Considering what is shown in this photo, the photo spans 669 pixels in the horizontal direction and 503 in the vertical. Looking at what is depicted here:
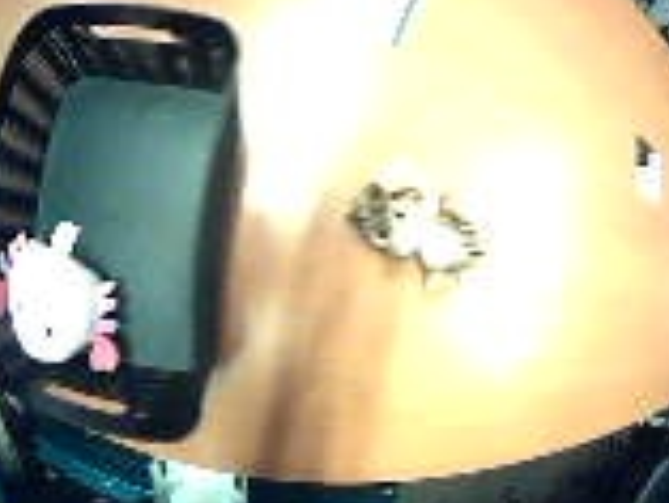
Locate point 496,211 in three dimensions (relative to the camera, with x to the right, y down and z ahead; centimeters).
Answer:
(24.4, -6.1, 44.3)

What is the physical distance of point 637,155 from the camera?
1.673ft

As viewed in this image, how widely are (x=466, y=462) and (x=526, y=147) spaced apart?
21.40 inches

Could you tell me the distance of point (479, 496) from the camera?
124.5cm

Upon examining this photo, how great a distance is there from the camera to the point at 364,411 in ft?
1.358

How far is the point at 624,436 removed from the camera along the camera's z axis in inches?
56.29

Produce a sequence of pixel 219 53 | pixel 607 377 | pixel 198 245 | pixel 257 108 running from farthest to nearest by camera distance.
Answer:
pixel 607 377, pixel 257 108, pixel 219 53, pixel 198 245

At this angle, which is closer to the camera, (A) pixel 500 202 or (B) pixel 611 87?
(A) pixel 500 202

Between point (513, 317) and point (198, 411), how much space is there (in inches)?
17.30

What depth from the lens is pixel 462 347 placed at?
1.427ft

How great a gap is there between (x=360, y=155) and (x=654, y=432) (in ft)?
9.452

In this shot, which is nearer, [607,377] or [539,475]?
[607,377]

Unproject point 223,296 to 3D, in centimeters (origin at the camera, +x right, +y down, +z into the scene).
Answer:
(-13.2, 5.2, 39.0)

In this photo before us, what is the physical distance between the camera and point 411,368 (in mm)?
424

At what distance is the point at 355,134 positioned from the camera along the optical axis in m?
0.411

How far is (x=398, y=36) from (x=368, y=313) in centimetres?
40.2

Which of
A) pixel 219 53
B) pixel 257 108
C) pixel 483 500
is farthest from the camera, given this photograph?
pixel 483 500

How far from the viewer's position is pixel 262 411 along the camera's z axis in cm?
39.5

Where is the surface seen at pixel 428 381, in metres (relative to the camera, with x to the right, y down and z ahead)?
(0.121, 0.187, 0.427)

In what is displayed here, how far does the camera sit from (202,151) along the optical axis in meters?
0.378

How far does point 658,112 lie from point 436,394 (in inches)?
38.85

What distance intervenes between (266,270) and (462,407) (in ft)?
1.113

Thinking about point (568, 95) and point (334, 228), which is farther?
point (568, 95)
